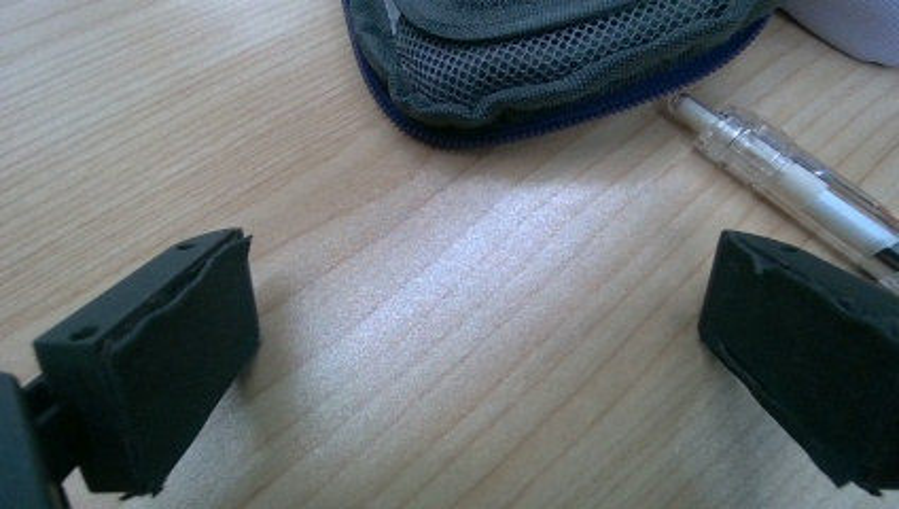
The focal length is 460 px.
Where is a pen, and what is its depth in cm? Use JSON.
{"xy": [741, 143], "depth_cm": 10.6}
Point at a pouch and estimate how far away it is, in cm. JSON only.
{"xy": [490, 71], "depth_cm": 10.5}
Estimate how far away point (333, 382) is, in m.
0.092
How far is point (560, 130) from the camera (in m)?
0.116
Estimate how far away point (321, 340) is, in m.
0.095
